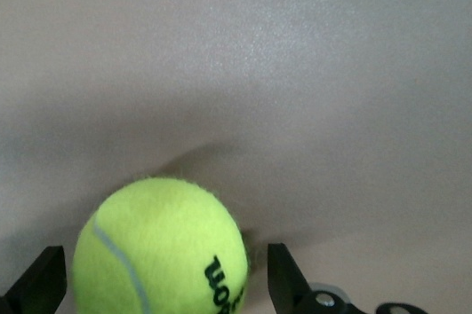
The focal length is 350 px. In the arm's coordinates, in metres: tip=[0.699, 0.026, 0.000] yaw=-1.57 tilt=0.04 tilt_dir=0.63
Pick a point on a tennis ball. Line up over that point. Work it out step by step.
Tennis ball: pixel (160, 261)
Going straight down, the gripper lands at: (166, 252)
Error right in the picture ≈ 0.002 m
Error up in the picture ≈ 0.022 m, after correcting for the viewing angle (in raw pixels, the point is below the landing spot)
Picture right, in the arm's axes = (cos(yaw), sin(yaw)) = (cos(-1.57), sin(-1.57)) = (0.001, -1.000)
Picture up, in the arm's axes = (-sin(yaw), cos(yaw)) = (1.000, 0.001)
Move = error right * picture right + error up * picture up = 0.002 * (0.001, -1.000) + 0.022 * (1.000, 0.001) = (0.022, -0.002) m
Goal = tip + move = (0.699, 0.026) + (0.022, -0.002) = (0.721, 0.024) m
Length of the move = sqrt(0.022^2 + (-0.002)^2) = 0.022 m
Already lined up (within 0.02 m)? 0.022 >= 0.02, so no
